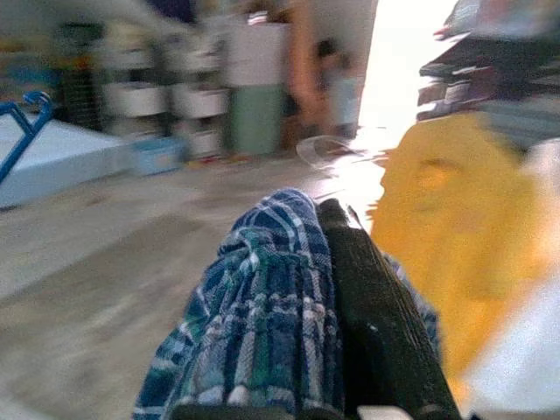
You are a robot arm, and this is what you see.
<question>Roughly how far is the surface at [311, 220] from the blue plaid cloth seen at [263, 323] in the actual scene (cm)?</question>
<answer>Roughly 2.5 centimetres.</answer>
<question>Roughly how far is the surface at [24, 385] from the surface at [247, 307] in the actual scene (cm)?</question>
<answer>Roughly 114.8 centimetres.</answer>
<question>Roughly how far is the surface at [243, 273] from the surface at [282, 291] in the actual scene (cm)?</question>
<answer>Roughly 0.9 centimetres.</answer>
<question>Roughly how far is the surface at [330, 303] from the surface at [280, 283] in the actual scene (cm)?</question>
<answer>Roughly 0.9 centimetres.</answer>
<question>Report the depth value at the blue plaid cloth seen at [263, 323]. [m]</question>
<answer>That's 0.059 metres.</answer>
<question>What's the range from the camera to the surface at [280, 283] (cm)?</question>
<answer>Estimated at 6.3 centimetres.</answer>
